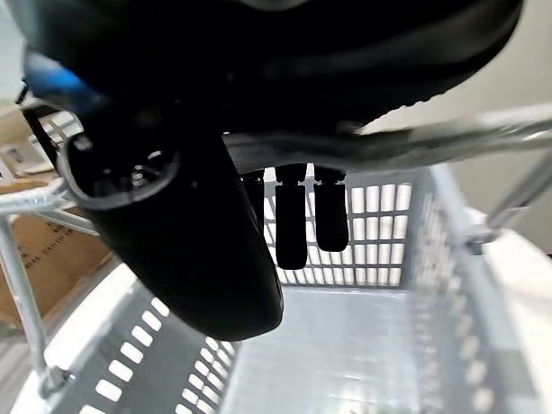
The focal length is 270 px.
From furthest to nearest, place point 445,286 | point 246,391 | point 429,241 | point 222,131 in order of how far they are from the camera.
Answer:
point 246,391
point 429,241
point 445,286
point 222,131

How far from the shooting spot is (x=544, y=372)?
284 mm

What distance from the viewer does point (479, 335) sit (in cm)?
15.3

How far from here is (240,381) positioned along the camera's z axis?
0.324 m

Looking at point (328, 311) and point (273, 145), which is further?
point (328, 311)

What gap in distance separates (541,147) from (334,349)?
322 millimetres

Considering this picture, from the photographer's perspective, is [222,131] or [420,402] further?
[420,402]

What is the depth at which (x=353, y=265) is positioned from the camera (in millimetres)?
368

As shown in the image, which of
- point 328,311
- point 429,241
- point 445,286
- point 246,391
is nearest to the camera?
point 445,286

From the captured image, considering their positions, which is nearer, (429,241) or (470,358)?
(470,358)

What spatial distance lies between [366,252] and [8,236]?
0.333m

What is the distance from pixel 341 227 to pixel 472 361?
4.87 inches

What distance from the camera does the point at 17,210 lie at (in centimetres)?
13.4

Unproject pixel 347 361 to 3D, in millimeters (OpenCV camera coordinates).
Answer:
(85, 186, 324)

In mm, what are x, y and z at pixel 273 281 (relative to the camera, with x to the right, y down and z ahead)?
(-1, 22, 79)

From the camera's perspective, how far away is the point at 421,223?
28.4cm

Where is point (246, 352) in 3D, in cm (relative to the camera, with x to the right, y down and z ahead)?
(-3.9, 18.7, 34.5)

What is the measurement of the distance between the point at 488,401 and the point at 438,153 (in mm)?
145

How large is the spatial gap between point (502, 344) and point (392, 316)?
0.234 metres

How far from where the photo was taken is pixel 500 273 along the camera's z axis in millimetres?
386

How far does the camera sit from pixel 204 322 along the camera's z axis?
72 millimetres

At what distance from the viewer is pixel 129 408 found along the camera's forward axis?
0.203 m
